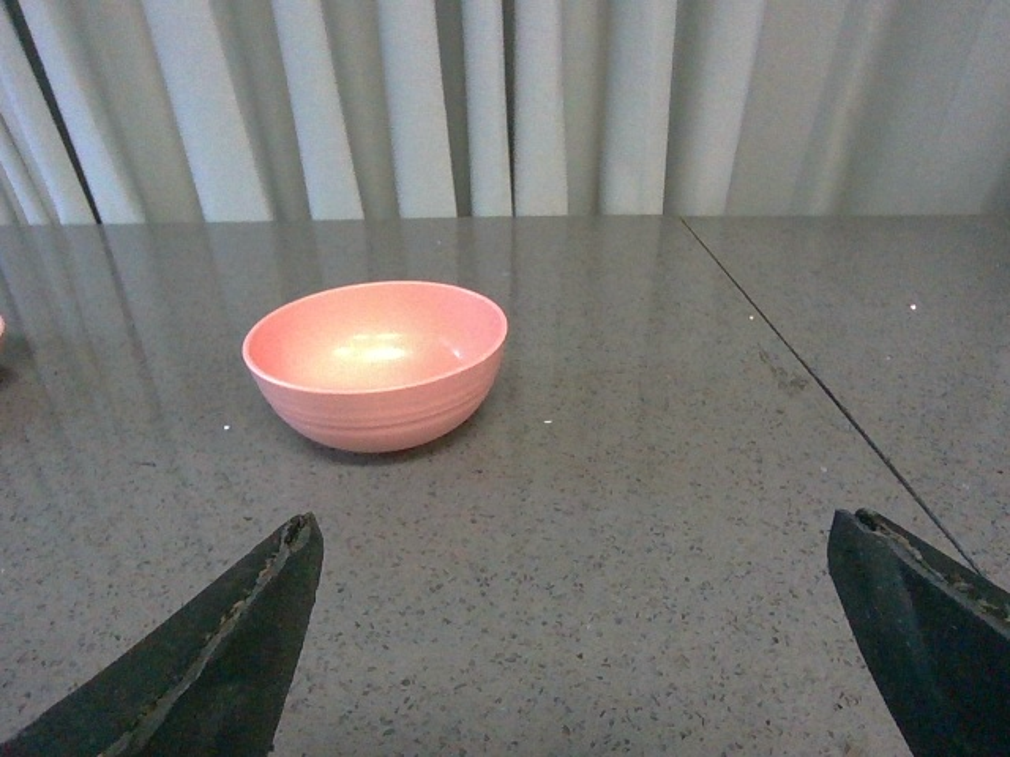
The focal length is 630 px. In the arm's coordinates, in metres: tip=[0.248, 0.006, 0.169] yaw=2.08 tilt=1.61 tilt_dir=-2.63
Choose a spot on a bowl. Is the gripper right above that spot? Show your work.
Bowl: pixel (376, 363)
Going straight down, the gripper lands: below the image
Gap right in the image ≈ -0.096 m
Gap up in the image ≈ 0.286 m
Image right, in the arm's axes = (cos(yaw), sin(yaw)) = (cos(2.08), sin(2.08)) = (-0.487, 0.873)
Image up, in the arm's axes = (-sin(yaw), cos(yaw)) = (-0.873, -0.487)
Move = gap right * image right + gap up * image up = -0.096 * (-0.487, 0.873) + 0.286 * (-0.873, -0.487) = (-0.203, -0.223) m
Goal = tip + move = (0.248, 0.006) + (-0.203, -0.223) = (0.045, -0.217) m
Distance to move = sqrt((-0.203)^2 + (-0.223)^2) = 0.302 m
Lined up (within 0.02 m)? 0.302 >= 0.02, so no
